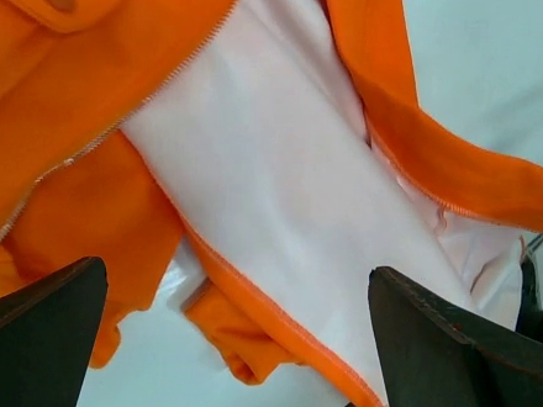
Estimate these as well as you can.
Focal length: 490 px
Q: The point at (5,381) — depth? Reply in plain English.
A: The estimated depth of the point at (5,381) from the camera is 8.9 centimeters.
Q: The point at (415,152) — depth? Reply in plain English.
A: The estimated depth of the point at (415,152) from the camera is 38.5 centimeters.
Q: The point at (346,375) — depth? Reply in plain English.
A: The estimated depth of the point at (346,375) from the camera is 36.1 centimeters.
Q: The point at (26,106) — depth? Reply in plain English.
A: The estimated depth of the point at (26,106) from the camera is 23.5 centimeters.
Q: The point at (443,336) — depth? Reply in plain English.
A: The estimated depth of the point at (443,336) from the camera is 9.0 centimeters.
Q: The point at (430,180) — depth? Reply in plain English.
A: The estimated depth of the point at (430,180) from the camera is 39.1 centimeters.
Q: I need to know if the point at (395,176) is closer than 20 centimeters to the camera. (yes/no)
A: no
